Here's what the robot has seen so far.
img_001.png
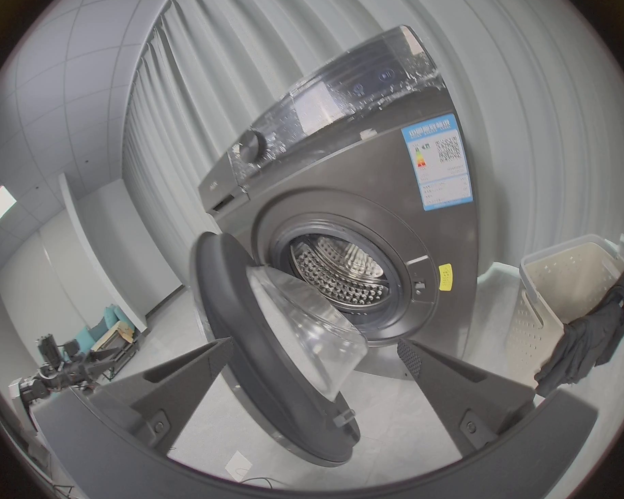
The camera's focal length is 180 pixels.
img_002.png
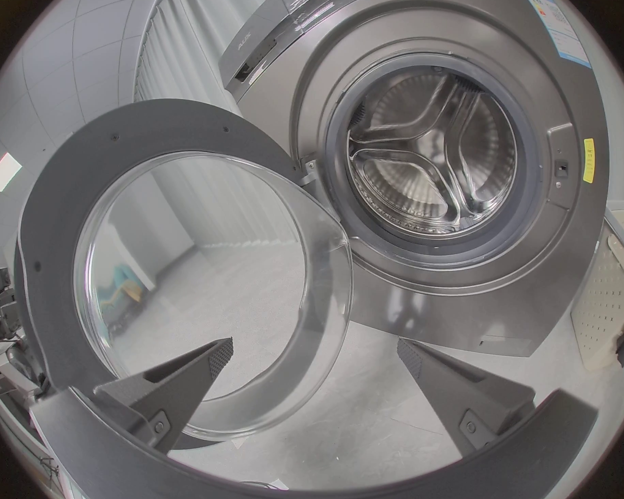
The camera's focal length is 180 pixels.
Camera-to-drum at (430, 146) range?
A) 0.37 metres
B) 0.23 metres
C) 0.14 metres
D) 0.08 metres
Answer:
A
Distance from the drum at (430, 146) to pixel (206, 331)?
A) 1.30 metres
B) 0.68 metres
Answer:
A
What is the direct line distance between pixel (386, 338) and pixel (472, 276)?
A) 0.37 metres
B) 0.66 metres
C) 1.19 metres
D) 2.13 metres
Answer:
A
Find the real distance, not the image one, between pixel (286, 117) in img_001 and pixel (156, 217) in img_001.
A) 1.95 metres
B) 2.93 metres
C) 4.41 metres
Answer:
B
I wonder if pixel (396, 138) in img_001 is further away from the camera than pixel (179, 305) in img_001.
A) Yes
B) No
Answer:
B
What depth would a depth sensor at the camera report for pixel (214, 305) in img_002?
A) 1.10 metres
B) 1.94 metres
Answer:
A
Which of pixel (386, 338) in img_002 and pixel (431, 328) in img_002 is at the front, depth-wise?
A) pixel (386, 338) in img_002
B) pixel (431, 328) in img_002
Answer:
B
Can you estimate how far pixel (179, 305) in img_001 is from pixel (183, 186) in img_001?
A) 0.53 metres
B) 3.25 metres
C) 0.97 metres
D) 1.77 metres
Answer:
D
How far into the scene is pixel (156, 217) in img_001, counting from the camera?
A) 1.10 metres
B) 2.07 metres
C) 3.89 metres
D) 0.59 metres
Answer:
B
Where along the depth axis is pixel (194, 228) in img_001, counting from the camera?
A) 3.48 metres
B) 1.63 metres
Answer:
B
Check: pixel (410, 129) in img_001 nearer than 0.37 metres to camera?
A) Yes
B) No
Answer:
A
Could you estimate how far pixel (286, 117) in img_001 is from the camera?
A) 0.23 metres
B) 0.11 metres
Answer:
A
